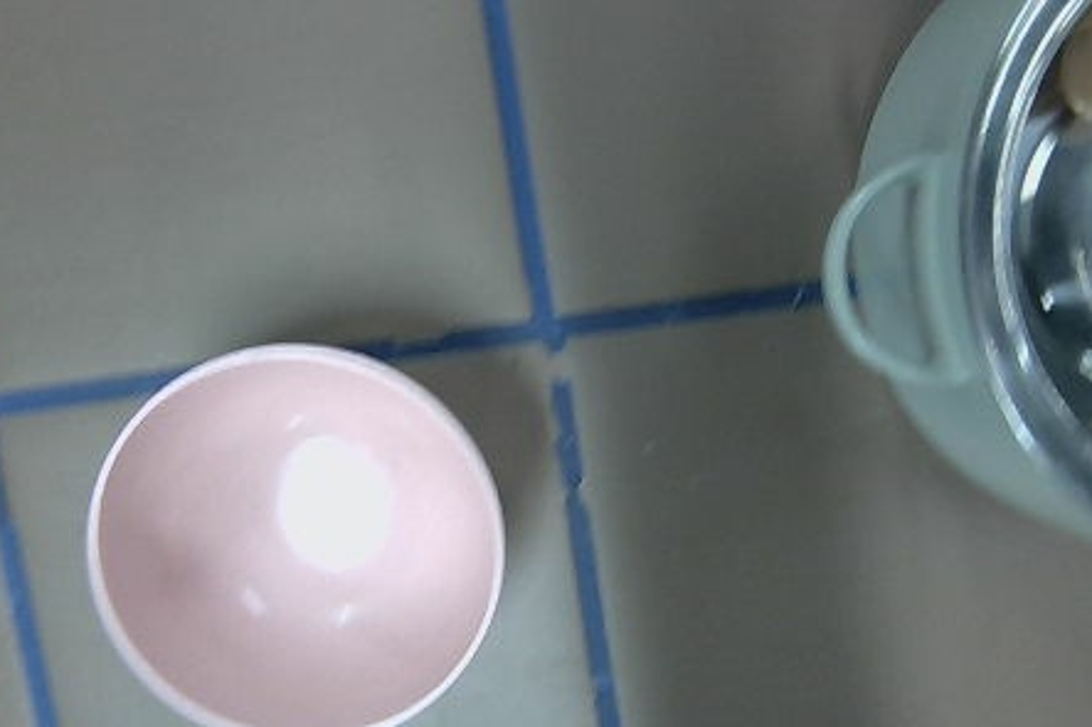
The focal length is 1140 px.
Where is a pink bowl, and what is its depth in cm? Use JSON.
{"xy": [297, 528], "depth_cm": 47.8}
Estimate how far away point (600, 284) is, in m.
0.478
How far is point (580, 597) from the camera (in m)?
0.497
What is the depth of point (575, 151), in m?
0.471
